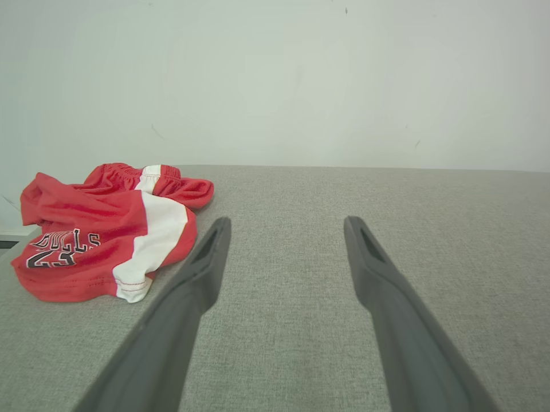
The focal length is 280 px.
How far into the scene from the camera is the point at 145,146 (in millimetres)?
651

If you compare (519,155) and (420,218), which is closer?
(420,218)

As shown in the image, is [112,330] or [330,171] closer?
[112,330]

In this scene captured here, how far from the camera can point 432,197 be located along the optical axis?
0.36 meters

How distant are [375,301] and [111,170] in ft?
1.17

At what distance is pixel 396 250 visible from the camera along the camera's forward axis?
266 mm

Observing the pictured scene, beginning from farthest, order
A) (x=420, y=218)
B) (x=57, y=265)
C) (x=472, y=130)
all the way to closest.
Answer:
(x=472, y=130) → (x=420, y=218) → (x=57, y=265)

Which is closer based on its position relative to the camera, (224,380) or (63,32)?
(224,380)

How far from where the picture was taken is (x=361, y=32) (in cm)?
52.4

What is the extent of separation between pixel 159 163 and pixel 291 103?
13.32 inches

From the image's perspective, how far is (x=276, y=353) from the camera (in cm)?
19.2

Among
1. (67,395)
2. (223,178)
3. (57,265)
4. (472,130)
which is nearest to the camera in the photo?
(67,395)

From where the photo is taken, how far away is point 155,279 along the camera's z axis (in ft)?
0.82

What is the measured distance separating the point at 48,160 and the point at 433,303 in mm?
846

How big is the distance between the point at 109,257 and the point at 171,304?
0.728 ft

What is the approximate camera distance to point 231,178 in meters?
0.43

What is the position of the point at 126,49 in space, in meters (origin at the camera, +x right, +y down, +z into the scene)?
(-0.296, -0.313, 0.562)

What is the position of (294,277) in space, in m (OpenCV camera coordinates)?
(0.017, 0.064, 0.244)

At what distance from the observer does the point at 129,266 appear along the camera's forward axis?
9.18 inches

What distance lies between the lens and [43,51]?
1.867ft

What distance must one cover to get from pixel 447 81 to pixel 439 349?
649 mm

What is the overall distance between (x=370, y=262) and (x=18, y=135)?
2.873 feet

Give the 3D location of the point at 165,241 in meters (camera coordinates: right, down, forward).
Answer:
(-0.105, 0.034, 0.267)
